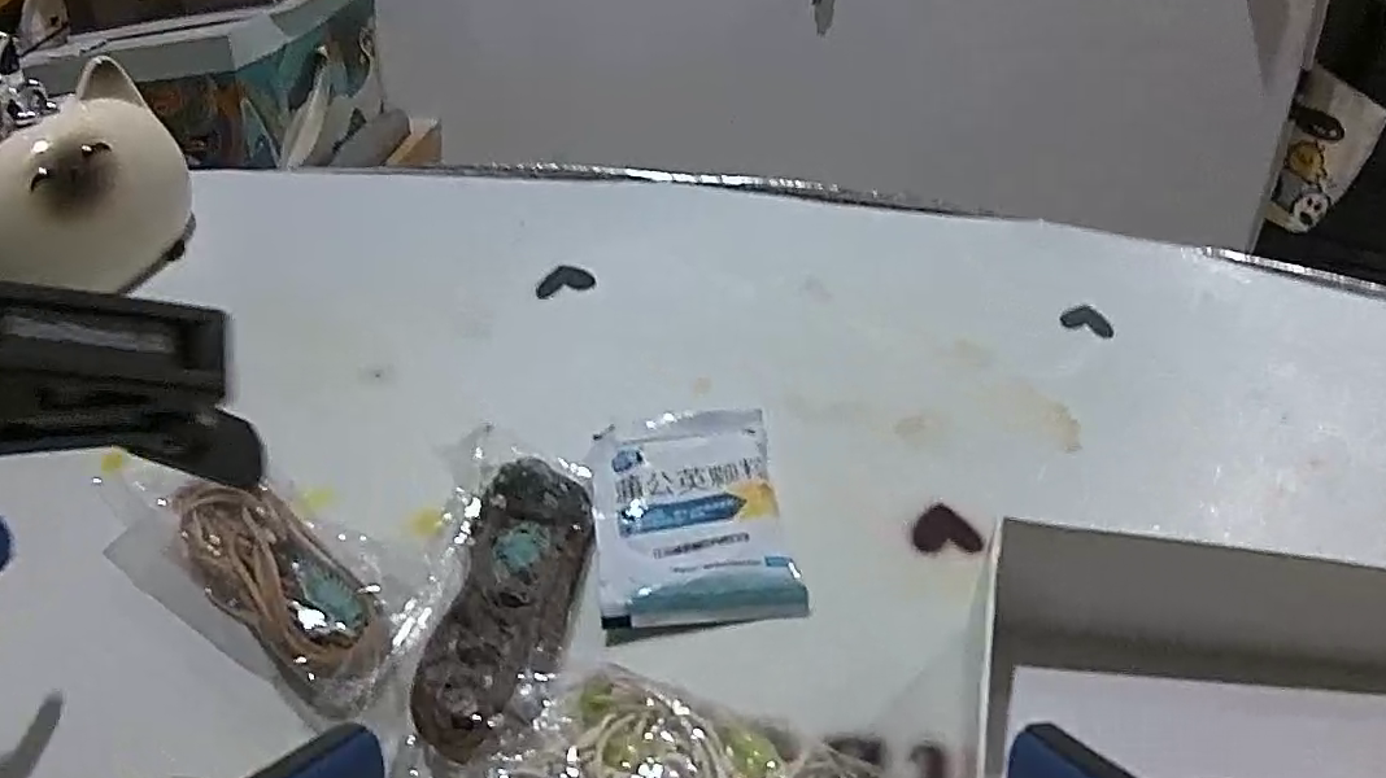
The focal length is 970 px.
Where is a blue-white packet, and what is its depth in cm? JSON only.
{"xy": [693, 545], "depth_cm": 33.5}
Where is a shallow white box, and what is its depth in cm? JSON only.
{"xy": [1328, 685], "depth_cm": 29.4}
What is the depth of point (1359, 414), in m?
0.410
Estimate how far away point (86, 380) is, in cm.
17.3
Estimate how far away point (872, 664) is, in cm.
31.2
